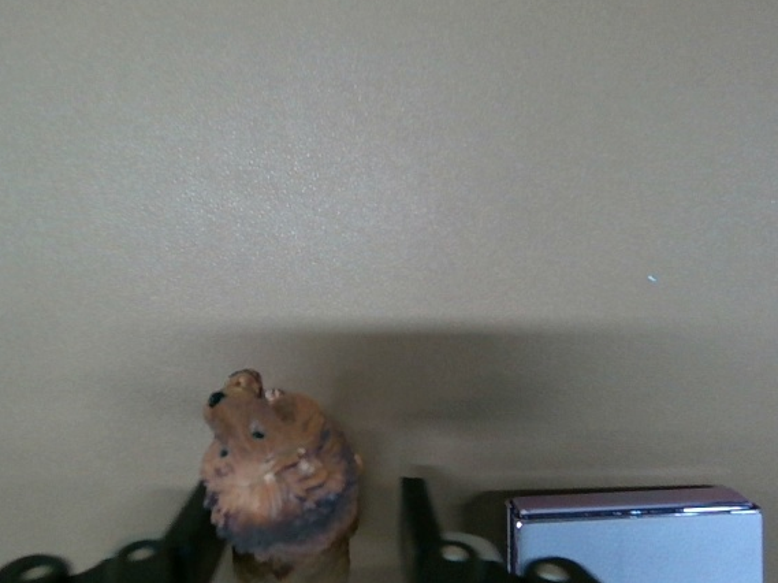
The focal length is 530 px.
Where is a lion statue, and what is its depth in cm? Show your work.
Position in the image: (279, 470)
Edges: (206, 497), (360, 502)
Apparent size = sqrt((360 - 206)^2 + (502 - 497)^2) = 154 px
Actual size: about 3.5 cm
Depth = focal length * actual size / apparent size = 530 * 3.5 / 154 = 12.0 cm
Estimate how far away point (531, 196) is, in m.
0.163
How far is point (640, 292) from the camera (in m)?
0.164
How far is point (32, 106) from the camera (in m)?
0.170
